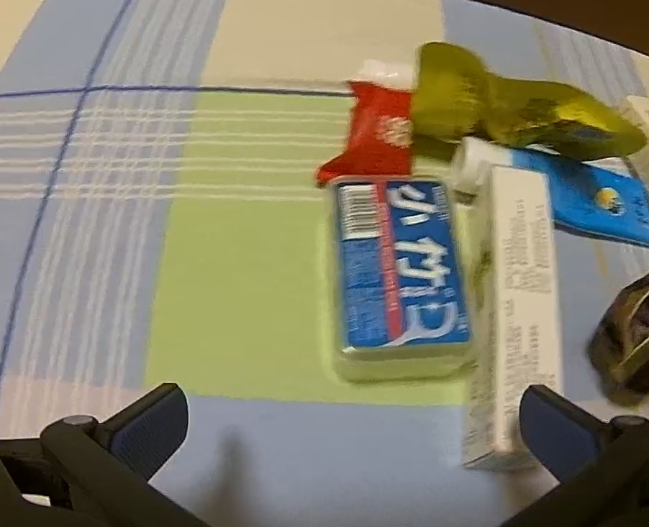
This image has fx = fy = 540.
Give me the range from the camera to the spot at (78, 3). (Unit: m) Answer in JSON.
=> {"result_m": 0.327}
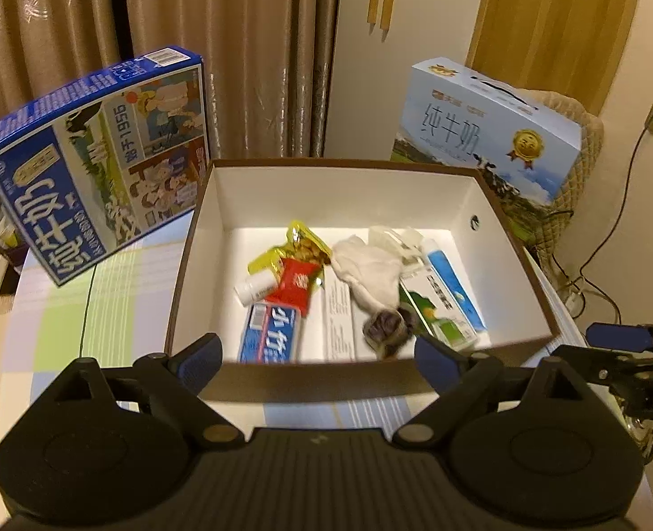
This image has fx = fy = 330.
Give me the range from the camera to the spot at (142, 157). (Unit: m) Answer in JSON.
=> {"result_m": 0.346}
